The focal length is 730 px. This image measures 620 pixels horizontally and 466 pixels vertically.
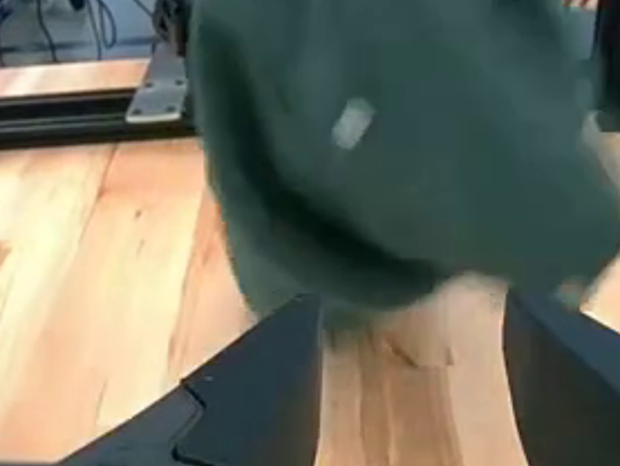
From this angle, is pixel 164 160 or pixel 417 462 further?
pixel 164 160

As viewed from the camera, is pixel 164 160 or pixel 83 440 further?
pixel 164 160

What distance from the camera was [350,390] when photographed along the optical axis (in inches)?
16.95

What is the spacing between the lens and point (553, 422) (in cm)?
8.5

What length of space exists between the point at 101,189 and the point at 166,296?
0.160 meters

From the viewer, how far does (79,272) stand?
54.2 cm

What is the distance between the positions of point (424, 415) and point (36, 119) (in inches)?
19.11

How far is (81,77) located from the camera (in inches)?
30.56

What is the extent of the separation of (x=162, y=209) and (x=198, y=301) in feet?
0.398

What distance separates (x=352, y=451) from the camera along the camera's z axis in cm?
39.8

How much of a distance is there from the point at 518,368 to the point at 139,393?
0.379m

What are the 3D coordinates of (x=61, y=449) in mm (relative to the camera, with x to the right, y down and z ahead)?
(-138, 120, 417)

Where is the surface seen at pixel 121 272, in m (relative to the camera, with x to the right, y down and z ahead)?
(-0.136, 0.028, 0.538)

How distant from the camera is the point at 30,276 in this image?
543 millimetres

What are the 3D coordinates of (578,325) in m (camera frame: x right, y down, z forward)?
(0.034, 0.012, 0.089)

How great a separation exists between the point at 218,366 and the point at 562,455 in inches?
1.60

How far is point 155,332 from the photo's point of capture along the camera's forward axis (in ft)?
1.587

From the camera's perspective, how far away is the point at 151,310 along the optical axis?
0.502m

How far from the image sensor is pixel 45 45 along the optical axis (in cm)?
262.9

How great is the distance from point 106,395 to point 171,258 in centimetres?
12.8
